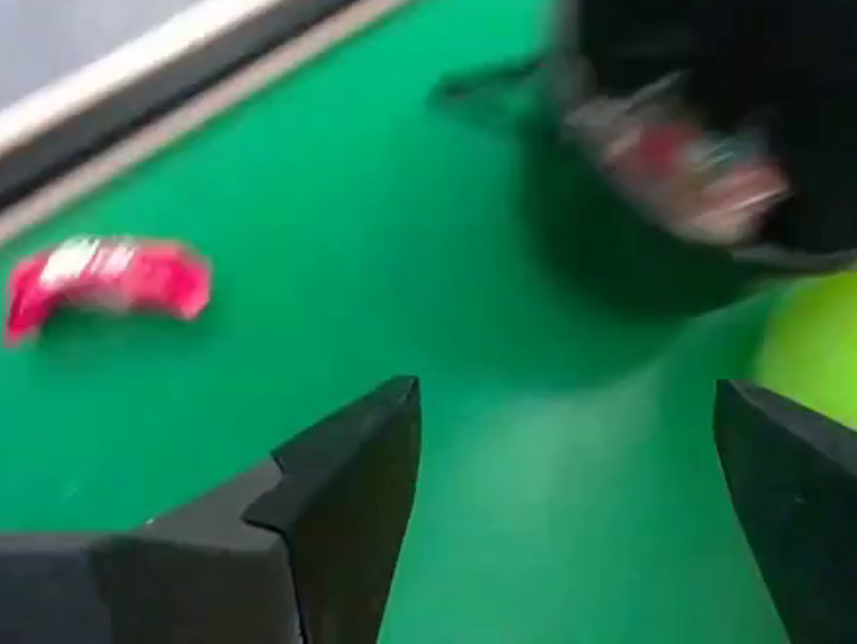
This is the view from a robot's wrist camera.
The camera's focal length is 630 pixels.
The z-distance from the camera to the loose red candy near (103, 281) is 27.6 centimeters.
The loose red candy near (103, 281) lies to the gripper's left.
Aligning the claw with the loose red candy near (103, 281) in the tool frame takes 19.4 centimeters left and 3.1 centimeters down.
